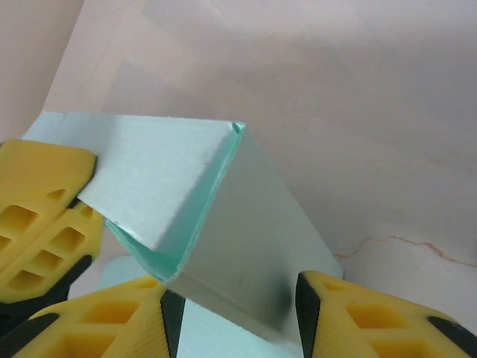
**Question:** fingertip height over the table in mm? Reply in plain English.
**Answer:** I'd estimate 68 mm.

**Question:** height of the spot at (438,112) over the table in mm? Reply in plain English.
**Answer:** It's 0 mm up.

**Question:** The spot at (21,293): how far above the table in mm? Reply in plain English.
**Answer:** Its height is 106 mm.

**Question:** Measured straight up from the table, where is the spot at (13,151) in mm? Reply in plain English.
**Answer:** It's 121 mm up.

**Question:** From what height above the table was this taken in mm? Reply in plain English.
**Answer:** It's 145 mm up.

